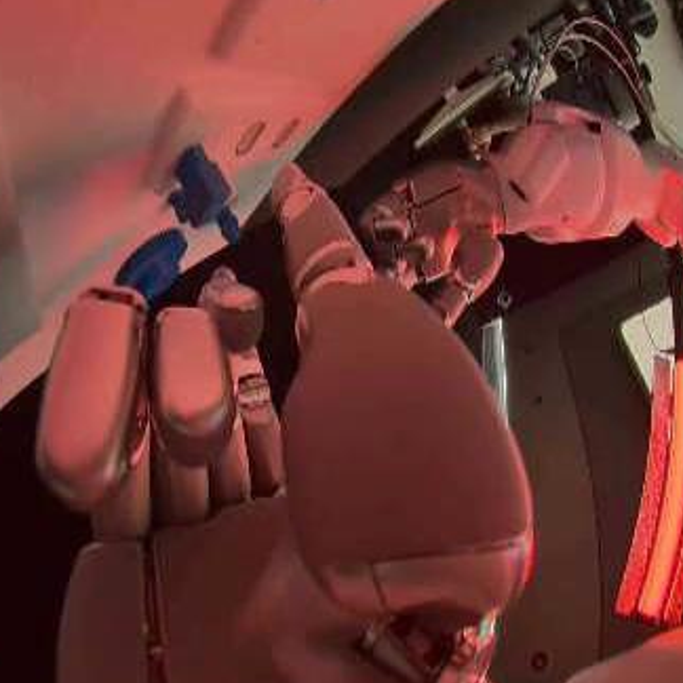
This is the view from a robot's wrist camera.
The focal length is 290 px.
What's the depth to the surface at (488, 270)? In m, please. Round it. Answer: 0.21
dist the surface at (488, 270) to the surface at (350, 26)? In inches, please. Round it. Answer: 7
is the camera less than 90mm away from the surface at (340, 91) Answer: No
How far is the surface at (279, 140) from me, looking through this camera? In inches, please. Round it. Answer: 7
